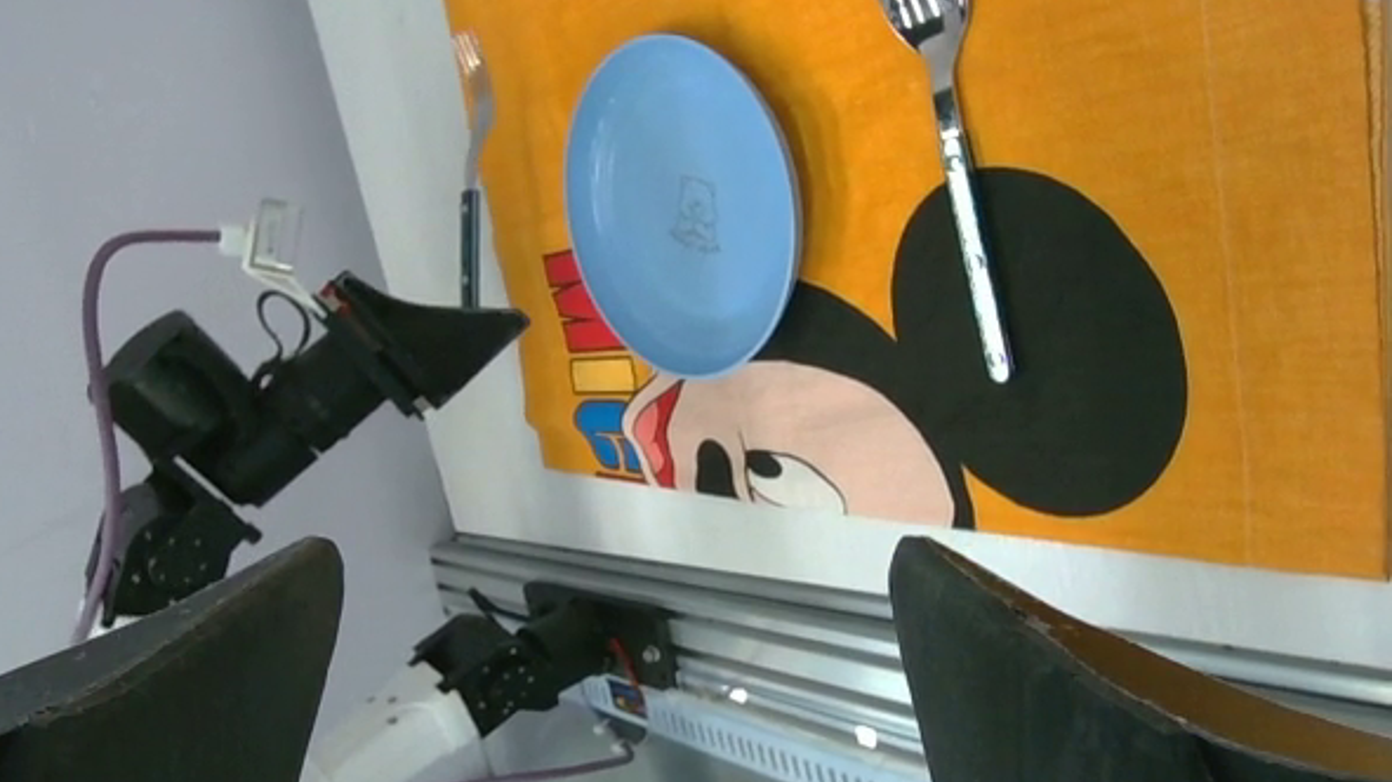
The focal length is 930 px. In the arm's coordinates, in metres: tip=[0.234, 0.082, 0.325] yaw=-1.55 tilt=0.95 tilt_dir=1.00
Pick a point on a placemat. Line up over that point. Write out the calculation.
Placemat: at (1169, 76)
Where the gripper would land: (1264, 264)
Offset right in the picture ≈ -0.048 m
Offset up in the picture ≈ 0.064 m
Picture right, in the arm's axes = (cos(yaw), sin(yaw)) = (cos(-1.55), sin(-1.55)) = (0.021, -1.000)
Picture up, in the arm's axes = (-sin(yaw), cos(yaw)) = (1.000, 0.021)
Move = offset right · picture right + offset up · picture up = -0.048 · (0.021, -1.000) + 0.064 · (1.000, 0.021) = (0.063, 0.049) m
Goal = tip + move = (0.234, 0.082) + (0.063, 0.049) = (0.297, 0.131) m
Distance to move = √(0.063² + 0.049²) = 0.080 m
Lined up before moving (within 0.02 m)? 0.080 ≥ 0.02, so no
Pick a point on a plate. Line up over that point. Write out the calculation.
Plate: at (681, 201)
Where the gripper would land: (1264, 264)
Offset right in the picture ≈ -0.311 m
Offset up in the picture ≈ -0.020 m (as if seen from straight overhead; perspective puts the point's pixel above the landing spot)
Picture right, in the arm's axes = (cos(yaw), sin(yaw)) = (cos(-1.55), sin(-1.55)) = (0.021, -1.000)
Picture up, in the arm's axes = (-sin(yaw), cos(yaw)) = (1.000, 0.021)
Move = offset right · picture right + offset up · picture up = -0.311 · (0.021, -1.000) + (-0.020) · (1.000, 0.021) = (-0.027, 0.311) m
Goal = tip + move = (0.234, 0.082) + (-0.027, 0.311) = (0.207, 0.393) m
Distance to move = √((-0.027)² + 0.311²) = 0.312 m
Lined up before moving (within 0.02 m)? 0.312 ≥ 0.02, so no
